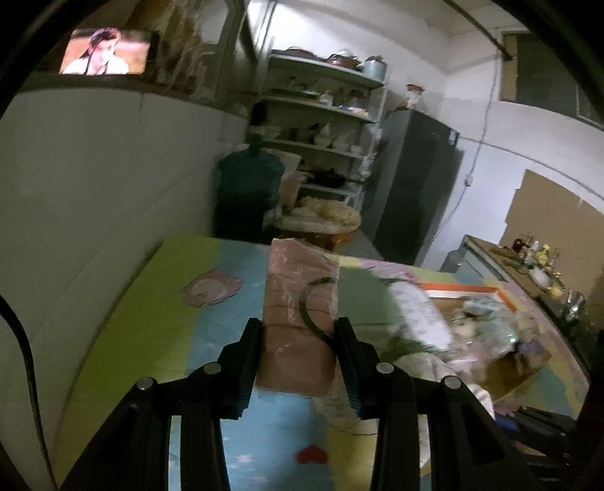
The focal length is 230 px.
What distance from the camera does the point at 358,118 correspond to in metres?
1.645

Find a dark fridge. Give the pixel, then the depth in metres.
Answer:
[416,189], 1.775 metres

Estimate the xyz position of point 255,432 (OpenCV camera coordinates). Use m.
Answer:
(-0.036, 0.139, 0.151)

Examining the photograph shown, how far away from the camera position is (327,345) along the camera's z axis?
0.105 metres

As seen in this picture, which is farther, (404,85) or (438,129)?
(404,85)

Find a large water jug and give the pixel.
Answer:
[250,189]

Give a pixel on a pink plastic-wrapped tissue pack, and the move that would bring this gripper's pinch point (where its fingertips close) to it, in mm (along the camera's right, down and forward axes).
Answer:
[301,298], offset (1, -17, -12)

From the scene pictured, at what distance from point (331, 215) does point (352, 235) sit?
6.43 inches

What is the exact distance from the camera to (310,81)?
5.308 feet

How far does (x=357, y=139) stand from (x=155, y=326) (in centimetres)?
220.1

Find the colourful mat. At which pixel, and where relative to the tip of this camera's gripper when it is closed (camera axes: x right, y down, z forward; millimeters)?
(158, 302), offset (-178, 14, 120)

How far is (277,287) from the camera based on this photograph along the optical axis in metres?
0.122

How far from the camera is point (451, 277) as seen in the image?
0.454 m

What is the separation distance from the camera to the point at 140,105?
0.687 feet

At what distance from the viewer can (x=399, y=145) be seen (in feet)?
5.226

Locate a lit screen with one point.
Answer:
(105, 50)

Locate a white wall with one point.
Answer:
(94, 181)

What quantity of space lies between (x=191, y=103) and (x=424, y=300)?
584 millimetres

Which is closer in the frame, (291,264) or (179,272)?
(291,264)

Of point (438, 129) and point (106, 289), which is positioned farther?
point (438, 129)

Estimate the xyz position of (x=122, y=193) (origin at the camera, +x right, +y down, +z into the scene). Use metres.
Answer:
(-0.241, -0.095, 0.237)

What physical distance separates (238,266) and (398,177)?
5.851ft

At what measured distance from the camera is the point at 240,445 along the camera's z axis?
13.8 cm
